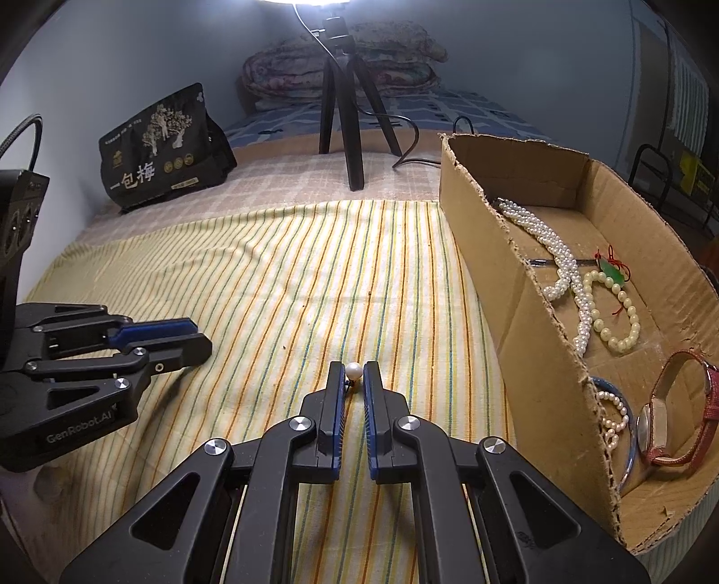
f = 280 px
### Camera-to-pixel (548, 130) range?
around 110.5 cm

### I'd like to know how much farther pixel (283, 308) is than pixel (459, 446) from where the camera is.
around 9.3 cm

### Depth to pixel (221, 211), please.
around 26.2 cm

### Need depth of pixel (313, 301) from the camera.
around 16.4 cm

